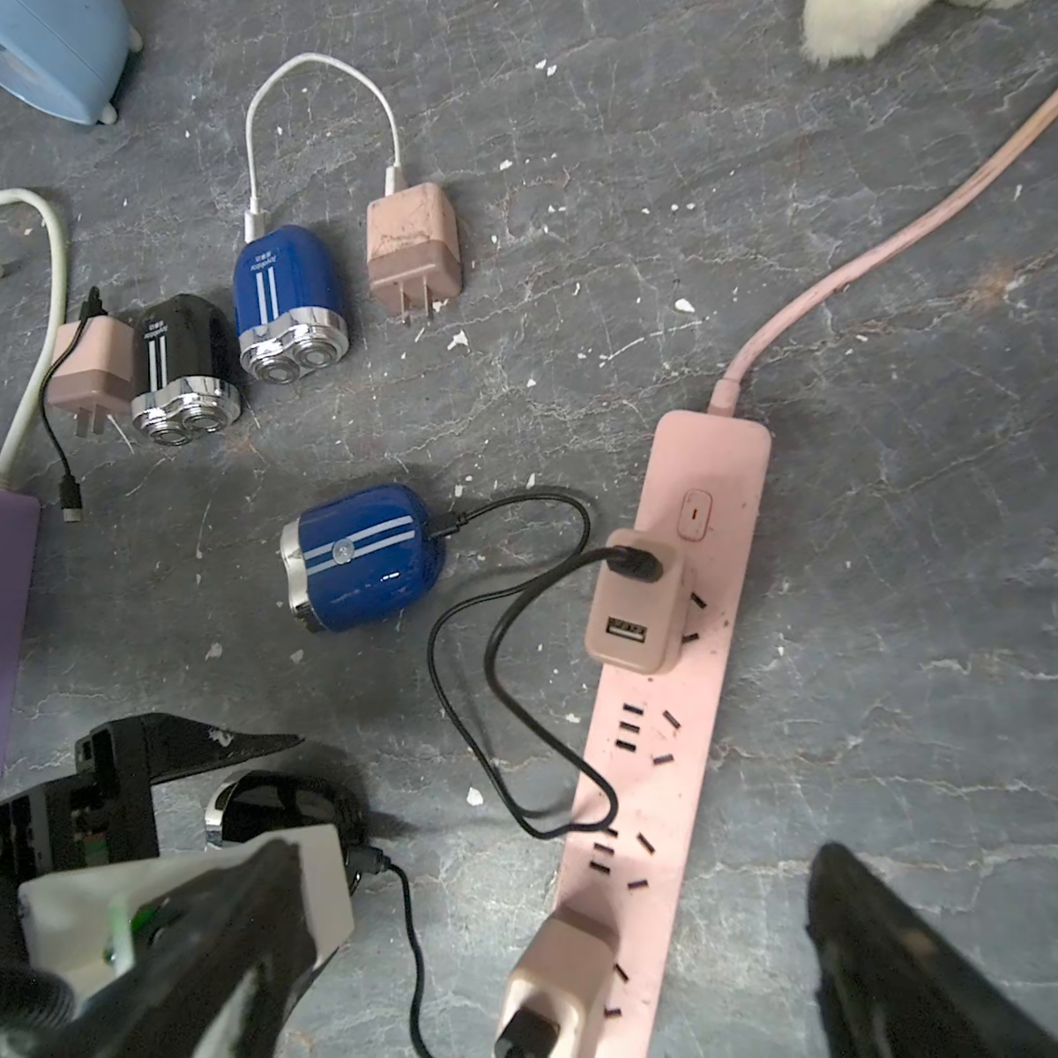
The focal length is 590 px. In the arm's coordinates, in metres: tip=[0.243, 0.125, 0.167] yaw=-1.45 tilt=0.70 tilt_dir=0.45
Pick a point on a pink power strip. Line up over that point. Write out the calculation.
Pink power strip: pixel (717, 457)
Where the gripper would land: (658, 749)
Gap right in the picture ≈ 0.025 m
Gap up in the picture ≈ 0.102 m
Picture right, in the arm's axes = (cos(yaw), sin(yaw)) = (cos(-1.45), sin(-1.45)) = (0.121, -0.993)
Picture up, in the arm's axes = (-sin(yaw), cos(yaw)) = (0.993, 0.121)
Move = gap right × picture right + gap up × picture up = 0.025 × (0.121, -0.993) + 0.102 × (0.993, 0.121) = (0.104, -0.012) m
New position = tip + move = (0.243, 0.125) + (0.104, -0.012) = (0.347, 0.113) m
Distance to move = √(0.104² + (-0.012)²) = 0.105 m
Lined up to begin with (within 0.02 m)? 0.105 ≥ 0.02, so no
